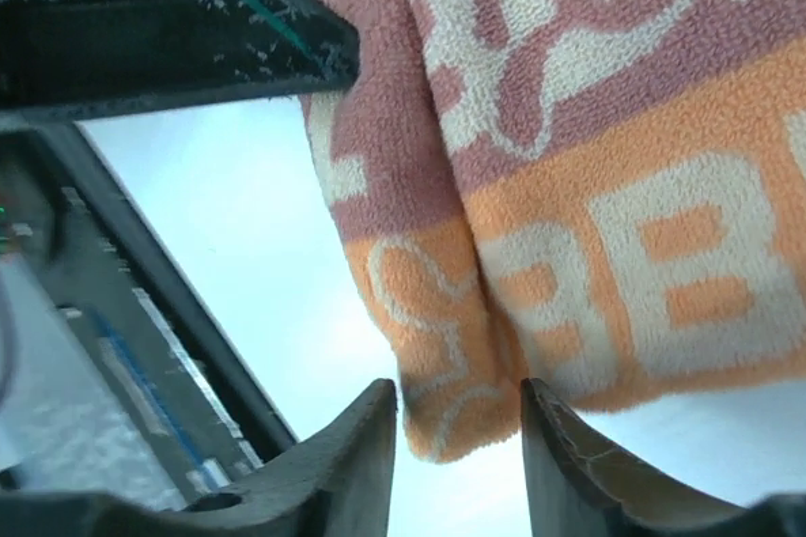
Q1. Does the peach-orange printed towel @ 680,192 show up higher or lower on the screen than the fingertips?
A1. higher

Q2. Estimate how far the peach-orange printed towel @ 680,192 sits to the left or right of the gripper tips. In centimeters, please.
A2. right: 4.3 centimeters

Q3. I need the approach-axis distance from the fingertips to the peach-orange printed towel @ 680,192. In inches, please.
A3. approx. 0.4 inches

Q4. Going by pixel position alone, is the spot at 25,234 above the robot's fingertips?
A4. yes

